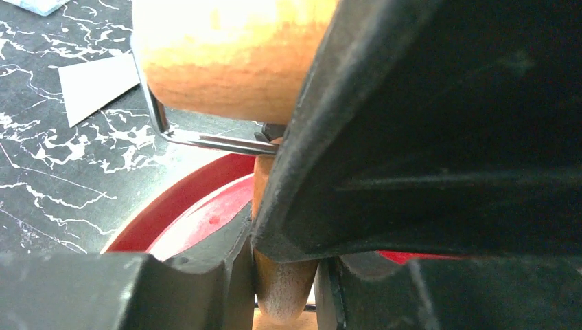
How much distance separates the camera from point (543, 21) in cm? No need to be exact. Format: JSON -> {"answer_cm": 3}
Please report the distance between the lens and point (159, 241). (in cm) No need to be exact. Format: JSON -> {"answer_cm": 20}
Distance of point (537, 302) from the lens in cm? No need to be exact. Format: JSON -> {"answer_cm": 3}
Give the depth of point (80, 232) relative to the camera. (in cm) No need to be exact. Format: JSON -> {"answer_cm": 21}
Depth to point (257, 111), please. (in cm) No need to be exact. Format: JSON -> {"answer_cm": 5}
